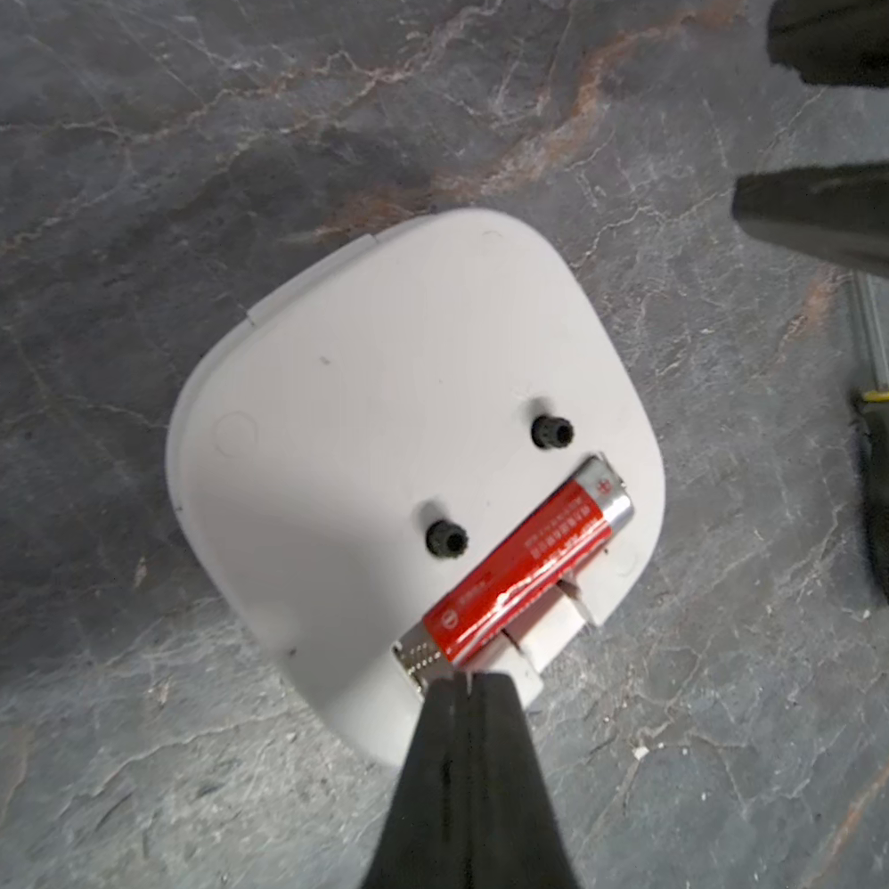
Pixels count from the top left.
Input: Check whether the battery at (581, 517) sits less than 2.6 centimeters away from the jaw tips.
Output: No.
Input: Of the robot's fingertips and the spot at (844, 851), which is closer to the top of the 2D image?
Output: The robot's fingertips.
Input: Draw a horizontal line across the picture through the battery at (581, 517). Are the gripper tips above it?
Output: No.
